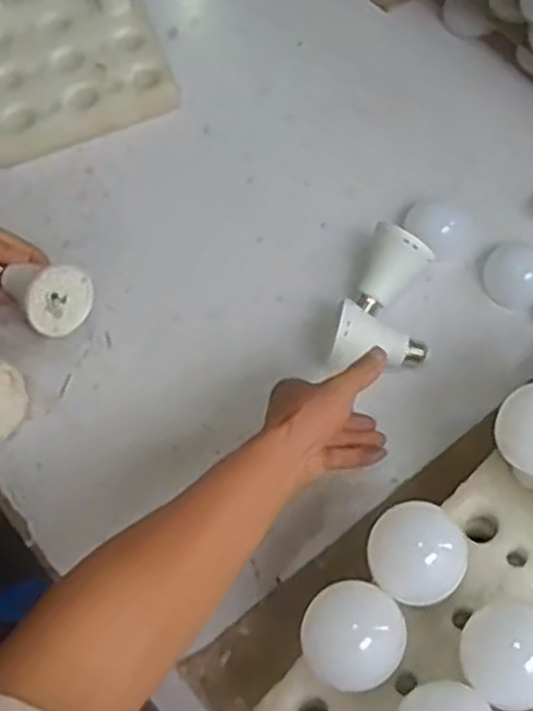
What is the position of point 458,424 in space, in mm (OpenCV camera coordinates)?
(174, 62, 698)

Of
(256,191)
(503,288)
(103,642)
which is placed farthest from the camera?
(256,191)

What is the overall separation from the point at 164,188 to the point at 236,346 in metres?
0.213

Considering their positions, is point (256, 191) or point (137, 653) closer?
point (137, 653)

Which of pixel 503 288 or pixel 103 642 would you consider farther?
pixel 503 288

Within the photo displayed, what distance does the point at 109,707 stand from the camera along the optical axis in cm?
40.5

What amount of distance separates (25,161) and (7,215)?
0.069 m

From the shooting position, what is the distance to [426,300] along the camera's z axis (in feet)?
2.465

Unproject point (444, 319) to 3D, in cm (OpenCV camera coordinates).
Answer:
(17.1, -3.4, 74.2)

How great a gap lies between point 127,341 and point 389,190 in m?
0.306

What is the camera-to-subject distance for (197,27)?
982 millimetres

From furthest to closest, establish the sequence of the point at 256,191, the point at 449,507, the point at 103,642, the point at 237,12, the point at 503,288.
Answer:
1. the point at 237,12
2. the point at 256,191
3. the point at 503,288
4. the point at 449,507
5. the point at 103,642

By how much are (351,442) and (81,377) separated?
0.280 m

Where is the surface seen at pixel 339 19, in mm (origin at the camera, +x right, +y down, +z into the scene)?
(89, -396, 941)

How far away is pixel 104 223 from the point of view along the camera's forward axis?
34.34 inches

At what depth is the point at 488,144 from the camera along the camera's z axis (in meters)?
0.823

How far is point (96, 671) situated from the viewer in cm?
40.4

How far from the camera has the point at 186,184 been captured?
87.4cm

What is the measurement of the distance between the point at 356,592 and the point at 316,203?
45.0 cm

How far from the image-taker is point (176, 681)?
642 mm

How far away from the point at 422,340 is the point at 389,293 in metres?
0.055

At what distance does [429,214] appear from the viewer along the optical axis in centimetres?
77.4

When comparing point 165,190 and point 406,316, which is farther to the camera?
point 165,190
